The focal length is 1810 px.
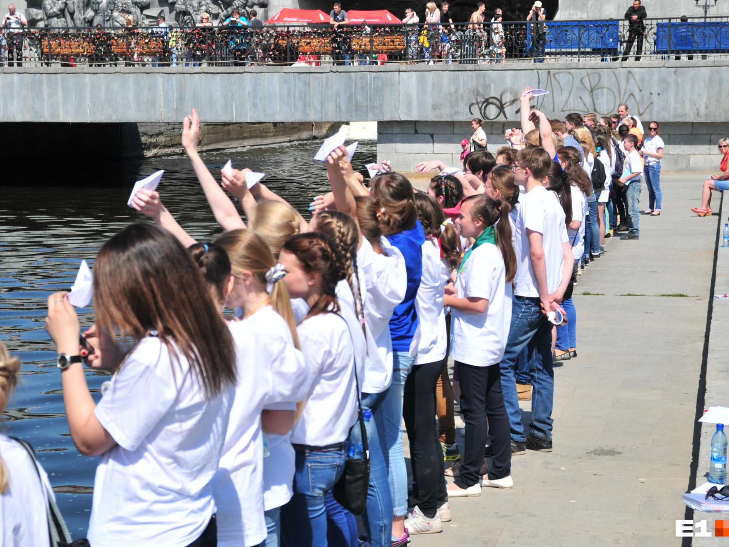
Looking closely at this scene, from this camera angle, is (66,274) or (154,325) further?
(66,274)

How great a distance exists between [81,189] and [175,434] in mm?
47749

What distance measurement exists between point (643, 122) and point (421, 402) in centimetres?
4005

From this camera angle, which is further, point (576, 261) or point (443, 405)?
point (576, 261)

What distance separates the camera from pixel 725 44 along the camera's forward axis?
49.0 m

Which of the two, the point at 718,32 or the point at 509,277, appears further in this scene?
the point at 718,32

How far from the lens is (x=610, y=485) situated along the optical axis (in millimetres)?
10499

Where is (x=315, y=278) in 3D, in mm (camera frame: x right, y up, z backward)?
(-179, -19, -6563)

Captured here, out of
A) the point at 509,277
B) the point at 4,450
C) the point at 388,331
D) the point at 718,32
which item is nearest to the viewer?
the point at 4,450

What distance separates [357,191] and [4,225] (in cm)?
2873

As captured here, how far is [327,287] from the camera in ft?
21.7

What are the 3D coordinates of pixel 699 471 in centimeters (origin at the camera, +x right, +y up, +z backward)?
(180, -106, -969)

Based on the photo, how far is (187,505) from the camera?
5.13m

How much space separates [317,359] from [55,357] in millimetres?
11350

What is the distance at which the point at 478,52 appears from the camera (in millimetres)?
50061

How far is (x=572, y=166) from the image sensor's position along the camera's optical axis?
17061 millimetres

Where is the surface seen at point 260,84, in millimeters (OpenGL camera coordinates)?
(-2925, 5334, -50939)

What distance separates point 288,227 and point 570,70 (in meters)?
42.5

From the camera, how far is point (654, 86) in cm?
4793

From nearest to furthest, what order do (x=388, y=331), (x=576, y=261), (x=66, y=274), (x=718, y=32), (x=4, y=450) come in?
(x=4, y=450) → (x=388, y=331) → (x=576, y=261) → (x=66, y=274) → (x=718, y=32)

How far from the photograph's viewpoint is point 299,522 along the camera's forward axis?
6625 mm

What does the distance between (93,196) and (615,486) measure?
3897 centimetres

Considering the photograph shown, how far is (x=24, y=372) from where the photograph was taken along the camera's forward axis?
660 inches
